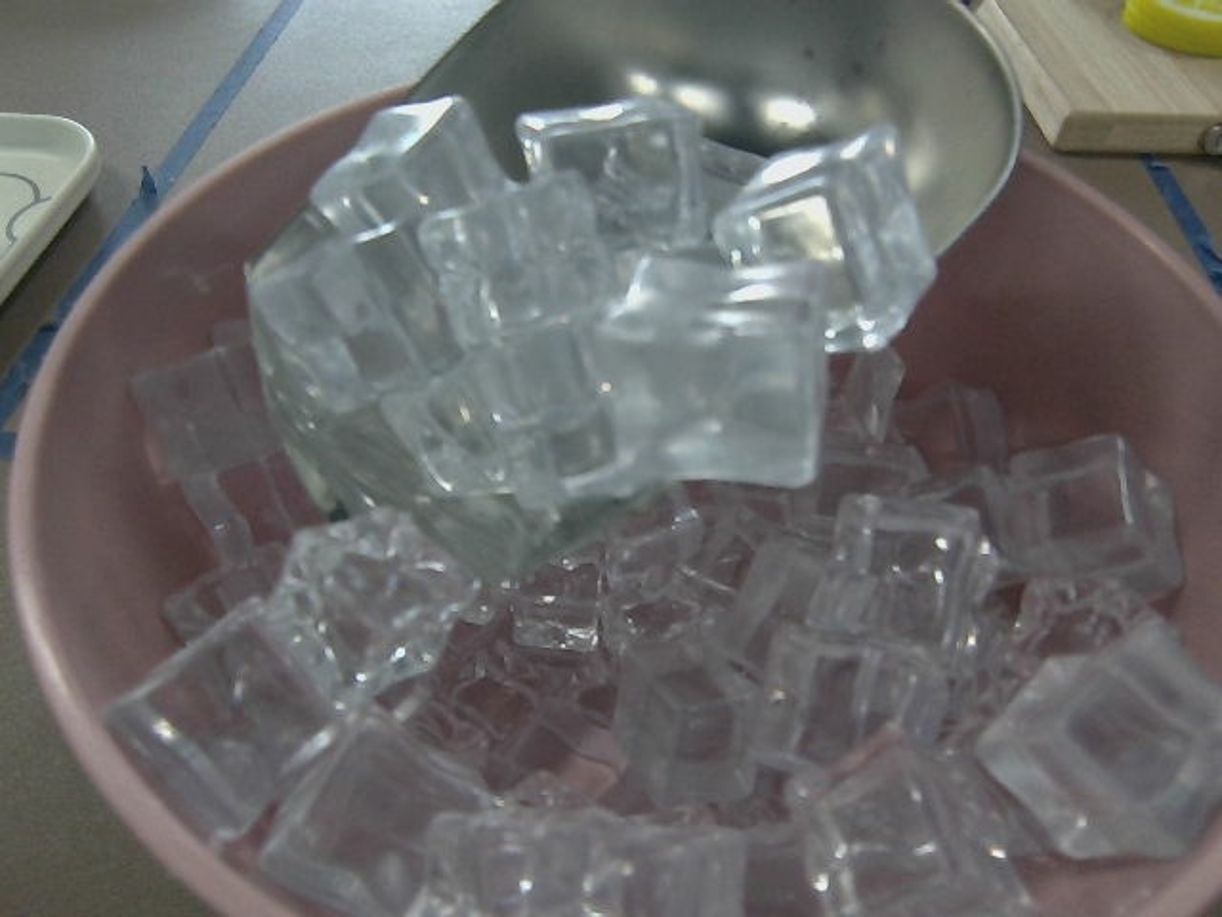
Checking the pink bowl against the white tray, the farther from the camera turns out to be the white tray.
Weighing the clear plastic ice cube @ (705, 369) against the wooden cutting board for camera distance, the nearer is the clear plastic ice cube.
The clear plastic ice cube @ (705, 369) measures 25 mm across.
